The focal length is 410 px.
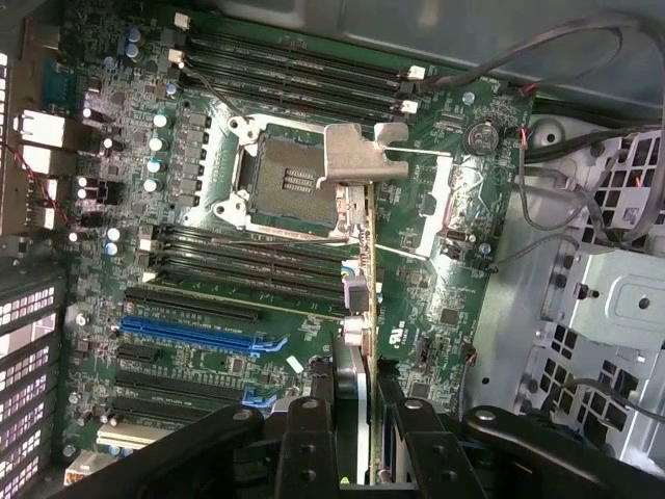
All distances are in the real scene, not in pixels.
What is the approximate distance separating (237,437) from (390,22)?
0.22 metres

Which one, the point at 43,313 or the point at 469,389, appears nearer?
the point at 43,313

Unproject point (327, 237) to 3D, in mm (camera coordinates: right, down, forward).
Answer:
(-2, -11, 275)

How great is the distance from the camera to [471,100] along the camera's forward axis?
266mm

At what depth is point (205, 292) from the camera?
279 millimetres

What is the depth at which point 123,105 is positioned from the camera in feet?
0.85

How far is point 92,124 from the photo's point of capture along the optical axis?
261 millimetres

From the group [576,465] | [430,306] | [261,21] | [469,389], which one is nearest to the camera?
[576,465]

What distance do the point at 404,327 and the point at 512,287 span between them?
3.50 inches

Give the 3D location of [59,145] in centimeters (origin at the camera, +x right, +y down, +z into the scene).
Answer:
(-15.7, -6.4, 23.5)

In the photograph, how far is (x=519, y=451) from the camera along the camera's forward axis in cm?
9.1

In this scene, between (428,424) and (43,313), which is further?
(43,313)

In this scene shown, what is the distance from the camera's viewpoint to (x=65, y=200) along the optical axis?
0.26m

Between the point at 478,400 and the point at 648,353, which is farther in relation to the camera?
the point at 478,400

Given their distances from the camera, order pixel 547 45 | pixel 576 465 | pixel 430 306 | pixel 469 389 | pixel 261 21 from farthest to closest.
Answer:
pixel 469 389 → pixel 430 306 → pixel 261 21 → pixel 547 45 → pixel 576 465

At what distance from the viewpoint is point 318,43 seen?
257mm

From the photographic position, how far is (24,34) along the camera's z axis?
0.23 m

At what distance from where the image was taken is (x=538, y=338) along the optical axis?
1.017ft

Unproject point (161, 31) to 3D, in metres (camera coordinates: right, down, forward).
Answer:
(-0.106, -0.140, 0.254)

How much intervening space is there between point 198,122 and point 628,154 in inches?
10.91

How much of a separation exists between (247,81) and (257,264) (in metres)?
0.12

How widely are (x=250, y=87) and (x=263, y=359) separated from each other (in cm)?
18.3

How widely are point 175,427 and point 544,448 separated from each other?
0.899 feet
